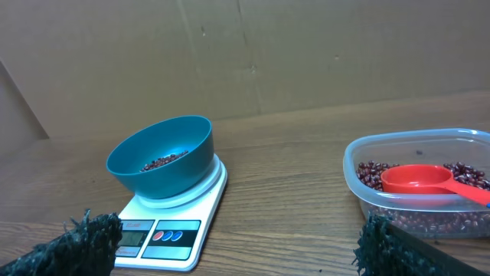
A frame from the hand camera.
How far must the fingertips go to be at the white scale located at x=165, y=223?
1. 0.14 m 2. 0.28 m
2
Where's the blue bowl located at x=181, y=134 relative to the claw, left or right?
1. left 2. right
1
how far ahead along the gripper direction is the blue bowl
1. 0.35 m 2. 0.73 m
1
